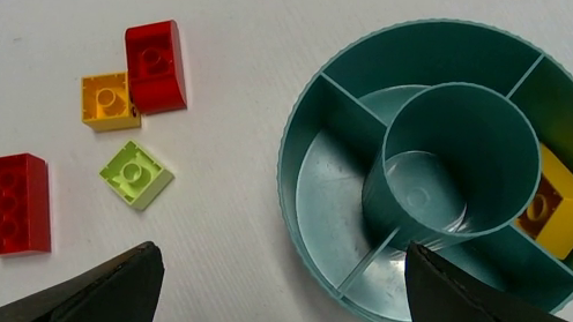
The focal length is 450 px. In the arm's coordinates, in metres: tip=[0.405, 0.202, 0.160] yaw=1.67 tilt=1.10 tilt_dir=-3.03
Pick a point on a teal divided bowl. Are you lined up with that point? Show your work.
Teal divided bowl: at (415, 133)
Where the gripper would land if lowered vertically: (299, 277)
Gap right in the image ≈ 0.062 m
Gap up in the image ≈ 0.071 m
Image right, in the arm's axes = (cos(yaw), sin(yaw)) = (cos(1.67), sin(1.67)) = (-0.099, 0.995)
Image up, in the arm's axes = (-sin(yaw), cos(yaw)) = (-0.995, -0.099)
Move = gap right × image right + gap up × image up = 0.062 × (-0.099, 0.995) + 0.071 × (-0.995, -0.099) = (-0.077, 0.055) m
Target = tip + move = (0.405, 0.202) + (-0.077, 0.055) = (0.328, 0.257) m
Length of the move = √((-0.077)² + 0.055²) = 0.095 m
Lined up (within 0.02 m)? 0.095 ≥ 0.02, so no
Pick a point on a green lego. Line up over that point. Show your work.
Green lego: at (133, 173)
Where the gripper would land if lowered vertically: (299, 277)
Gap right in the image ≈ -0.109 m
Gap up in the image ≈ 0.066 m
Image right, in the arm's axes = (cos(yaw), sin(yaw)) = (cos(1.67), sin(1.67)) = (-0.099, 0.995)
Image up, in the arm's axes = (-sin(yaw), cos(yaw)) = (-0.995, -0.099)
Move = gap right × image right + gap up × image up = -0.109 × (-0.099, 0.995) + 0.066 × (-0.995, -0.099) = (-0.055, -0.115) m
Target = tip + move = (0.405, 0.202) + (-0.055, -0.115) = (0.350, 0.087) m
Length of the move = √((-0.055)² + (-0.115)²) = 0.127 m
Already lined up (within 0.02 m)? 0.127 ≥ 0.02, so no
